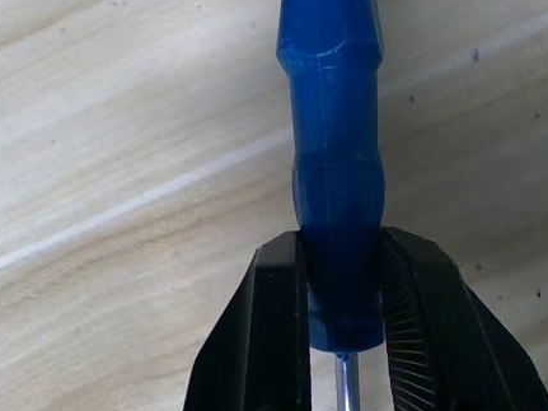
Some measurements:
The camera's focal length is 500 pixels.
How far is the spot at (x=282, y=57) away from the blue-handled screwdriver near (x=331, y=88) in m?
Approximately 0.013 metres.
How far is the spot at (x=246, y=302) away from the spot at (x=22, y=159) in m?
Approximately 0.131 metres.
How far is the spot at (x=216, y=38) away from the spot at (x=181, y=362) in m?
Approximately 0.103 metres.
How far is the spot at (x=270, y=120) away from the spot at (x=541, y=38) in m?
Approximately 0.083 metres.
